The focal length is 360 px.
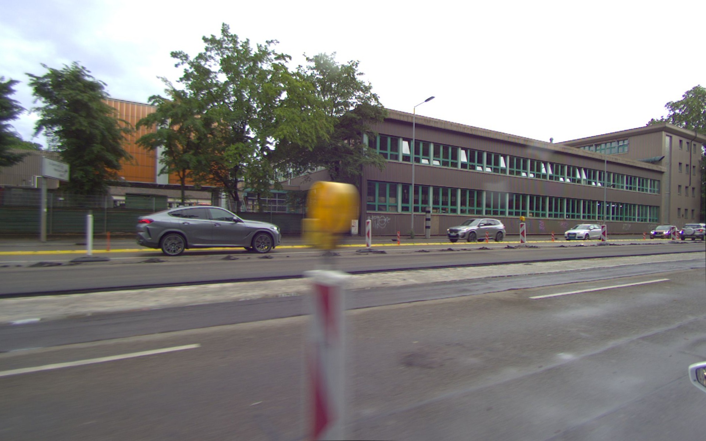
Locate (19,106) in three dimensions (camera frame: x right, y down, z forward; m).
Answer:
(-18.11, -6.05, 19.51)

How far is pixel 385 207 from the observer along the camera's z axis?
31374mm

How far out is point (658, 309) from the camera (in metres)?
5.82

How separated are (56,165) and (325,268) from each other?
58.5 feet

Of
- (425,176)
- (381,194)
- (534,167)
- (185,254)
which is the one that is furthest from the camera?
(534,167)

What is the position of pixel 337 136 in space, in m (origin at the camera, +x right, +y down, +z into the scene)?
(-0.07, -0.33, 1.45)

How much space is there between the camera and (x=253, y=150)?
22298mm

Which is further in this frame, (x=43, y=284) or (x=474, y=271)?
(x=474, y=271)

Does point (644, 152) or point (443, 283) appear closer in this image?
point (443, 283)

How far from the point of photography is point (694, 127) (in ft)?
219

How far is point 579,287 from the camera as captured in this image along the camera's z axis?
745 centimetres

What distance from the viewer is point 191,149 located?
23223mm

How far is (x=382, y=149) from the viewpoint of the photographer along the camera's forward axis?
31276 millimetres

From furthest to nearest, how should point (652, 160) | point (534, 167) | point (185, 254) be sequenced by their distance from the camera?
point (652, 160) → point (534, 167) → point (185, 254)

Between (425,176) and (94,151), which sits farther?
(425,176)

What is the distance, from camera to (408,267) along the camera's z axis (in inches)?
383

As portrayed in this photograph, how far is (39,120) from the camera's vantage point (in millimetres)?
19830

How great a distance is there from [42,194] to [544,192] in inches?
1813

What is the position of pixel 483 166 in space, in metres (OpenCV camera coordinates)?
(13.33, -5.64, 37.67)

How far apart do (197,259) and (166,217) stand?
3.53 meters

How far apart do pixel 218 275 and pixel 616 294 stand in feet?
26.2

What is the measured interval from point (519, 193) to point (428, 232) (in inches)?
563

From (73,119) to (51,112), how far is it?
6.63 feet
